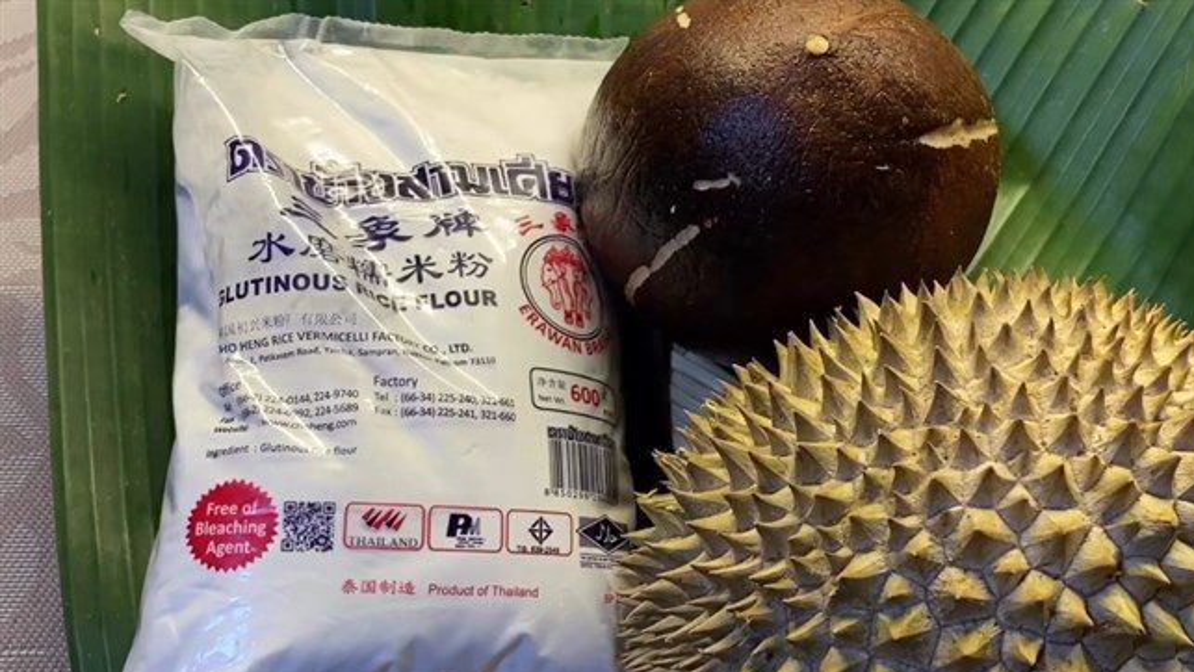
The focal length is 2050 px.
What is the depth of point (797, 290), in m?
0.661
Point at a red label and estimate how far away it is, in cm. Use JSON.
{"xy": [231, 526], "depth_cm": 63.5}
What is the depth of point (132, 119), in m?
0.708
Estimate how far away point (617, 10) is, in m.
0.754
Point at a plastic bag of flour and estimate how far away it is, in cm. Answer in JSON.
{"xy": [379, 392], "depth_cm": 64.8}
